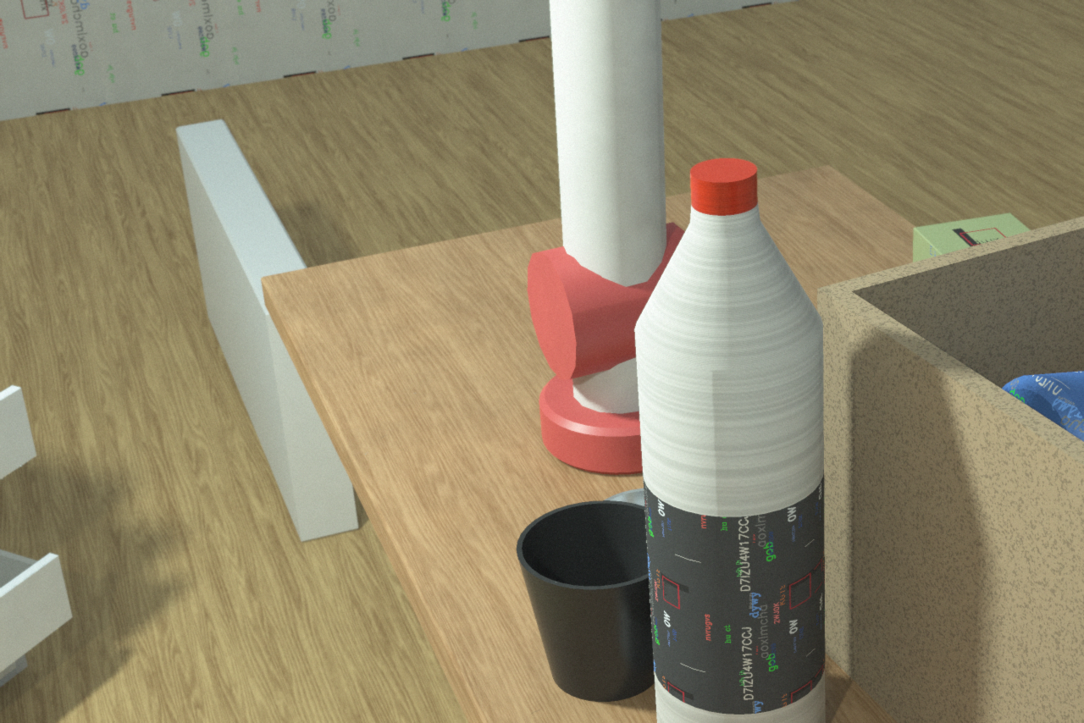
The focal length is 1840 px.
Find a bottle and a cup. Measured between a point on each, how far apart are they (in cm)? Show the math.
Bottle: pixel (733, 468), depth: about 85.0 cm
Cup: pixel (593, 619), depth: about 95.9 cm
Gap across the image: about 10.5 cm
Depth gap = 95.9 - 85.0 = 10.9 cm
Distance = sqrt(gap across the image^2 + depth gap^2) = sqrt(10.5^2 + 10.9^2) = 15.1 cm
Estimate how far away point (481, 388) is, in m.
1.33
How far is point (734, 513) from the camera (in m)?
0.86
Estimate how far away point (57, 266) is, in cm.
314.5
